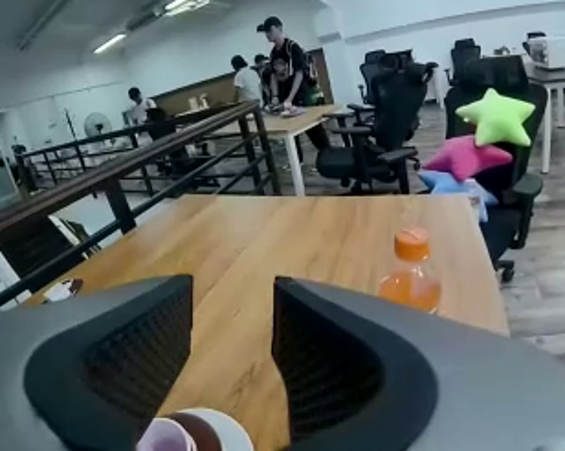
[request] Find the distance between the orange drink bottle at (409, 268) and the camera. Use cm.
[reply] 25cm
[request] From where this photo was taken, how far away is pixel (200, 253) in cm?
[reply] 72cm
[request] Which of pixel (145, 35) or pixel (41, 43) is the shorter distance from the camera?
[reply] Pixel (41, 43)
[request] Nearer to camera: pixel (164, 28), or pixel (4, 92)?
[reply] Pixel (4, 92)
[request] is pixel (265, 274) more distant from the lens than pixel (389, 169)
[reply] No
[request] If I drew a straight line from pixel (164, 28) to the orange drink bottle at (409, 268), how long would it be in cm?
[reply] 679cm
